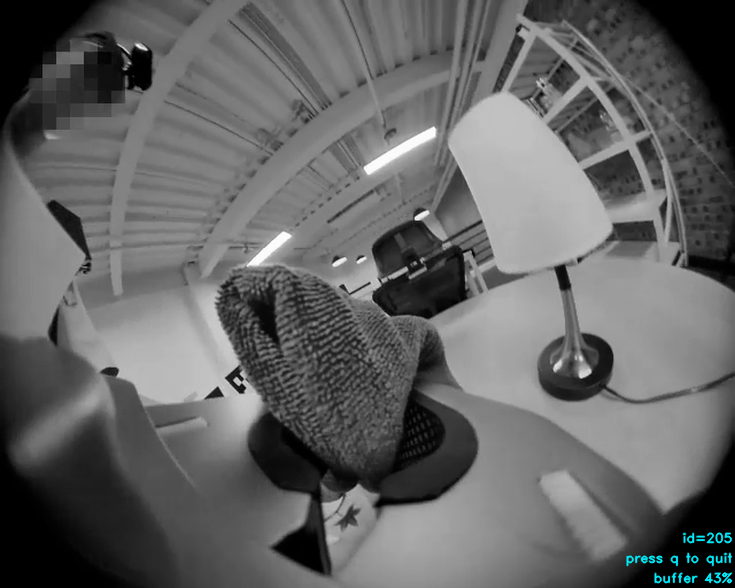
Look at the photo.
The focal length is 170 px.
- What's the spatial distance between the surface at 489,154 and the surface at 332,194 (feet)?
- 12.1ft
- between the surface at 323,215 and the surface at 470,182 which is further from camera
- The surface at 323,215
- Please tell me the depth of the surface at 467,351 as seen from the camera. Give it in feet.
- 1.3ft
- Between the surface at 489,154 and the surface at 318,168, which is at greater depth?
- The surface at 318,168
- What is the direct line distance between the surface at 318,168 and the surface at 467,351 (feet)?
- 9.9ft
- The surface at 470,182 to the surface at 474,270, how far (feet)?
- 6.0ft
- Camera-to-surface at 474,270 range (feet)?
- 5.6ft
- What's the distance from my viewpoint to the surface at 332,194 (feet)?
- 10.7ft
